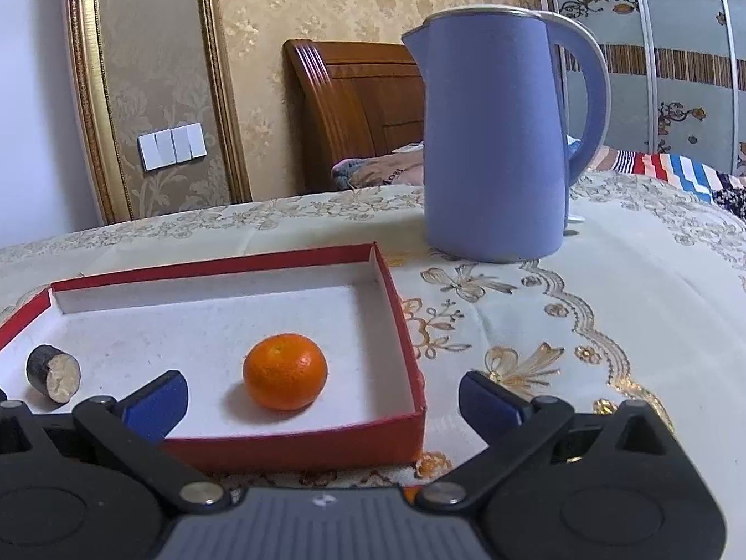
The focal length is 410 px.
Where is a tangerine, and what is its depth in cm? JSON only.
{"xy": [286, 368], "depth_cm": 20.3}
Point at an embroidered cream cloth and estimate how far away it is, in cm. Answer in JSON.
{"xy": [656, 304], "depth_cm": 24.1}
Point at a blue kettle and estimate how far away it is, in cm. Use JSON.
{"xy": [499, 168], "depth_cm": 32.4}
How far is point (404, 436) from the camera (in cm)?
16.1
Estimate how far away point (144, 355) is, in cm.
27.9
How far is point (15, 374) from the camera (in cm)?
26.4
